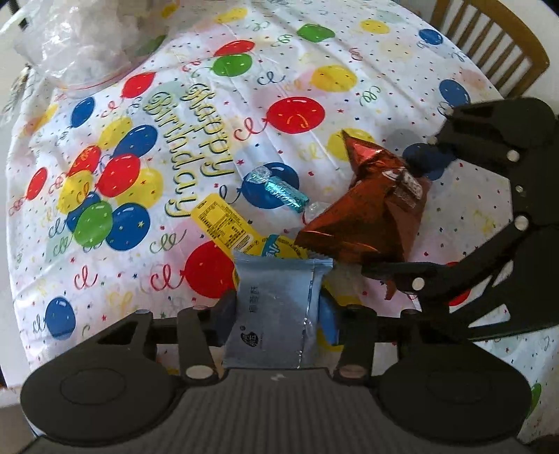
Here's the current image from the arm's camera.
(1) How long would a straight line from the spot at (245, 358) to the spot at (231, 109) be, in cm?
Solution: 20.0
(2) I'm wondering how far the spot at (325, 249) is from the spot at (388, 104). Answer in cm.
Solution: 16.4
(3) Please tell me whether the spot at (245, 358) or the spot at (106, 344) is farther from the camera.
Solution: spot at (245, 358)
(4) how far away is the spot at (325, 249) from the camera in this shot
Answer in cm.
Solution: 15.0
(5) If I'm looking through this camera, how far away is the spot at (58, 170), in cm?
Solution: 21.6
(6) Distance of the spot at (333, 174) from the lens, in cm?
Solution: 19.5
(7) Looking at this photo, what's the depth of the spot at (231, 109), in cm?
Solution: 21.5
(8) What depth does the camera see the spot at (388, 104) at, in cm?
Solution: 21.0
